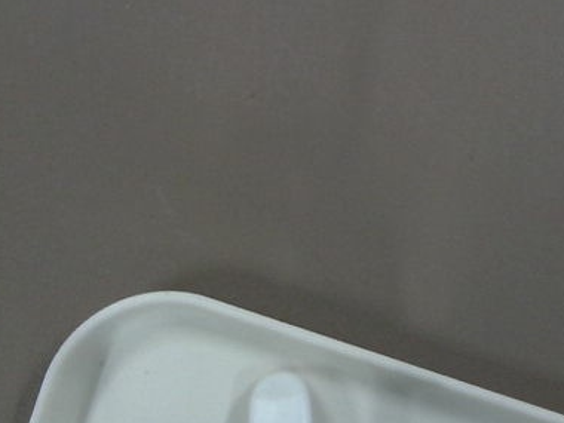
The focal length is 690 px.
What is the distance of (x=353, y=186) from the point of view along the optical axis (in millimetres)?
202

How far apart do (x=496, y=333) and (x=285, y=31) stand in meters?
0.108

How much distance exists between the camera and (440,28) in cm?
20.3

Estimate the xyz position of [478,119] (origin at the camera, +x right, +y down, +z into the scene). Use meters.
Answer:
(0.058, -0.027, 0.201)

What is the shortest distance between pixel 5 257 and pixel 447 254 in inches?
5.06

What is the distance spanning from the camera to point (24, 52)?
208mm

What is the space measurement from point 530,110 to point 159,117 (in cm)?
11.0

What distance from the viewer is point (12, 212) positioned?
0.205 m

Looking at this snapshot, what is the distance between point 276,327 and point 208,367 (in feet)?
0.081

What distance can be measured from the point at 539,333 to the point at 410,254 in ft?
0.143

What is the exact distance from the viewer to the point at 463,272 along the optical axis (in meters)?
0.199

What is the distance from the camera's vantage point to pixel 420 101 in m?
0.202

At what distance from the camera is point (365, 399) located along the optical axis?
19.5 centimetres

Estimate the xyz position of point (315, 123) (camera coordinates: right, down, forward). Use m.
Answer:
(0.010, -0.026, 0.203)

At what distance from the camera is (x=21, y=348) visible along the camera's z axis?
0.665 feet

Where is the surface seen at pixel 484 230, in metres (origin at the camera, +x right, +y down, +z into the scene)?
(0.059, 0.006, 0.199)

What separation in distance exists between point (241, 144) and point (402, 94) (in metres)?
0.050

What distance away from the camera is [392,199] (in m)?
0.201
